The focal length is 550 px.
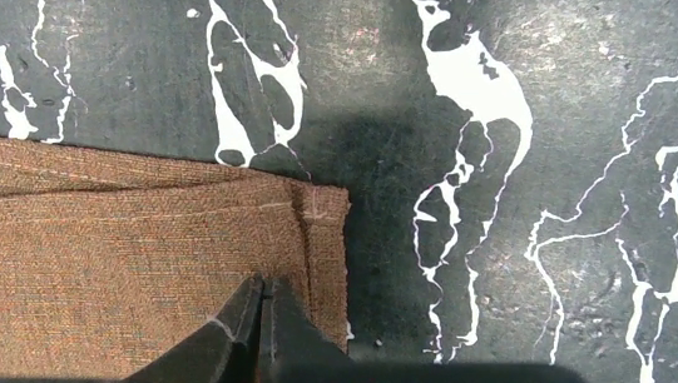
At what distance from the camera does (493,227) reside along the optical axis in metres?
0.14

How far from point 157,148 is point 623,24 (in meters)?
0.12

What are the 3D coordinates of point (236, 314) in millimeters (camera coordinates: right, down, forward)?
(-21, 25, 108)

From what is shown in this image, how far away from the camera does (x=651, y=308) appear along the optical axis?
0.14m

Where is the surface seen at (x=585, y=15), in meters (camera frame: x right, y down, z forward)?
(0.053, -0.038, 0.123)

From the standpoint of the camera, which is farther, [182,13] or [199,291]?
[199,291]

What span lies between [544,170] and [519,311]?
0.04 meters

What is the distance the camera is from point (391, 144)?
137 millimetres

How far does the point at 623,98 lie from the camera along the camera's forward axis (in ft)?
0.42

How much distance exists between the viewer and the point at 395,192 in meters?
0.14

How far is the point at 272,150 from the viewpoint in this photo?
142 mm

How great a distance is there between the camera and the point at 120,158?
14.8 centimetres

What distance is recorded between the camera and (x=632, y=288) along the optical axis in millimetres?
138

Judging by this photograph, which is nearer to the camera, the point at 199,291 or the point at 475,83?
the point at 475,83

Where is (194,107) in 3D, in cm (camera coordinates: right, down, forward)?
(-3.8, -2.2, 14.2)

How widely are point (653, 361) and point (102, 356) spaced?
0.16m

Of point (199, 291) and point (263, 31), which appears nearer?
point (263, 31)

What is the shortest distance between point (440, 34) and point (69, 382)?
4.54 inches

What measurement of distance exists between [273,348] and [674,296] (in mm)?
103

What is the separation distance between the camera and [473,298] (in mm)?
145

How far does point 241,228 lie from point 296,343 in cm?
6.2
